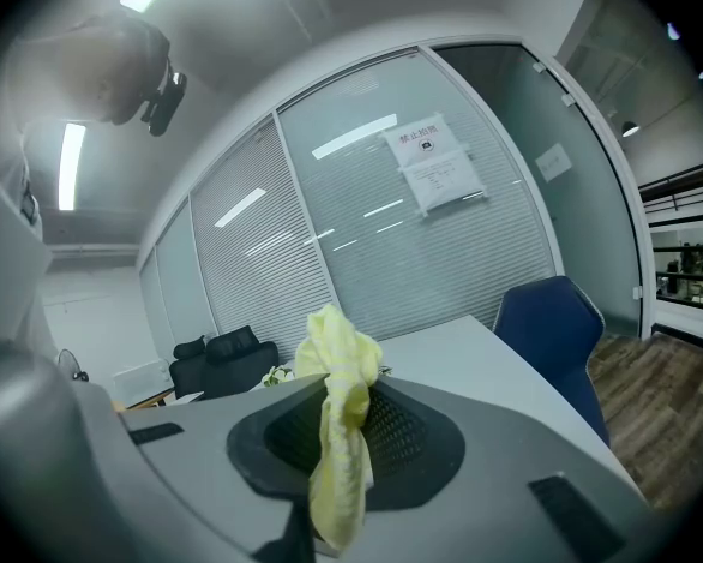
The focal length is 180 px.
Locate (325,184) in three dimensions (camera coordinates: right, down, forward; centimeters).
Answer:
(-13.9, -53.2, 91.3)

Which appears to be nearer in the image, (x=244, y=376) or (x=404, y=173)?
(x=404, y=173)

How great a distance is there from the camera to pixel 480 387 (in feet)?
1.033

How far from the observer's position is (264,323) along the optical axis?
1090mm

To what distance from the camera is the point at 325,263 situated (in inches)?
36.75

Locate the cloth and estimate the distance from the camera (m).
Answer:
(340, 375), 0.092 m

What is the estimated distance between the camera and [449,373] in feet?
1.347

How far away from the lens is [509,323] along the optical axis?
1.862ft

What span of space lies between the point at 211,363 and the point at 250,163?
1.370 metres

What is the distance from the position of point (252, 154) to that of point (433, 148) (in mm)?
1205

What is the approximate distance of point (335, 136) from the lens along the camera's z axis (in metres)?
0.875

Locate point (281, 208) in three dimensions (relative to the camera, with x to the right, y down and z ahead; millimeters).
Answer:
(-419, -440, 999)

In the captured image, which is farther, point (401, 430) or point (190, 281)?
point (190, 281)

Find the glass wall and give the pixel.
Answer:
(514, 237)

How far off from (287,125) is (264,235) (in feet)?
2.585

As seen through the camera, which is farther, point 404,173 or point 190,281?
point 190,281

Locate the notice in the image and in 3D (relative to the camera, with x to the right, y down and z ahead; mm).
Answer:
(437, 161), at (410, -573, 727)

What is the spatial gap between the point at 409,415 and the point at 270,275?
111.5cm

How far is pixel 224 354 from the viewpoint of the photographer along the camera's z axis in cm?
91.9

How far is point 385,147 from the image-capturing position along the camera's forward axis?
80.3 cm
